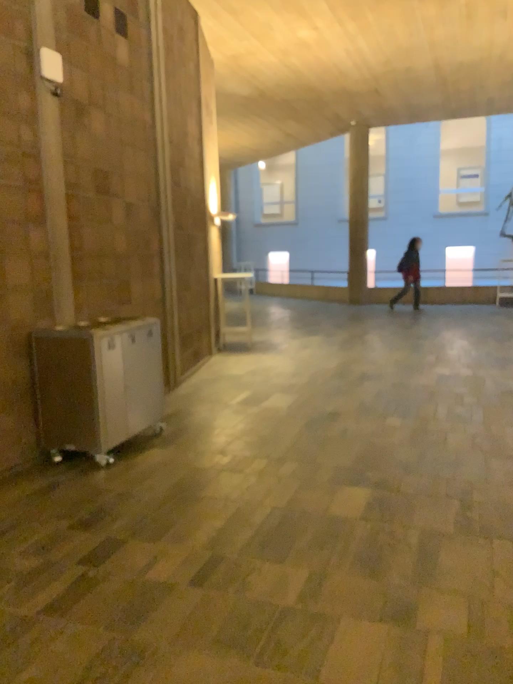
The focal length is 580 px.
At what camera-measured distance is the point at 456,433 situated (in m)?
4.68

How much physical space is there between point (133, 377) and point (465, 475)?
2604mm

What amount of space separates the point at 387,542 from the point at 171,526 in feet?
3.91

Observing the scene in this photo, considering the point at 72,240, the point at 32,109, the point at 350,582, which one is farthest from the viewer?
the point at 72,240

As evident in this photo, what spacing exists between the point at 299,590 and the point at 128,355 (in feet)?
8.34

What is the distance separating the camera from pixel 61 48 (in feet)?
14.7

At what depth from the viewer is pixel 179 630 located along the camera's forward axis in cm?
236

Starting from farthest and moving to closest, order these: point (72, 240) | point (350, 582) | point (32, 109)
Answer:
1. point (72, 240)
2. point (32, 109)
3. point (350, 582)

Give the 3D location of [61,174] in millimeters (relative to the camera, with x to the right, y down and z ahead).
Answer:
(-1522, -1262, 4523)

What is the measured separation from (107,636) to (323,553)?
1117 mm

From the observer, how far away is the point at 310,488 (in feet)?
12.2

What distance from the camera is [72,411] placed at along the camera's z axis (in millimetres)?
4301

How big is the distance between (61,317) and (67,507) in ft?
5.34

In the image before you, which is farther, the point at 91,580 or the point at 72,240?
the point at 72,240

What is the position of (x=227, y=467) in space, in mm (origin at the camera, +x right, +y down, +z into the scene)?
(-201, 948, 4105)

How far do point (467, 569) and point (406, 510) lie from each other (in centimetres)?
64

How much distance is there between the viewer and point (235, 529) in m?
3.20

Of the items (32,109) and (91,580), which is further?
(32,109)

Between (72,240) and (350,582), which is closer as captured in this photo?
(350,582)

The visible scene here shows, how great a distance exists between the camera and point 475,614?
2.43 meters

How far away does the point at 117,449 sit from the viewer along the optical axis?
455 centimetres

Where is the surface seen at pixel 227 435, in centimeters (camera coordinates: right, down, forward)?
(-23, 84, 477)

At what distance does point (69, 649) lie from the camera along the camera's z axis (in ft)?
7.48
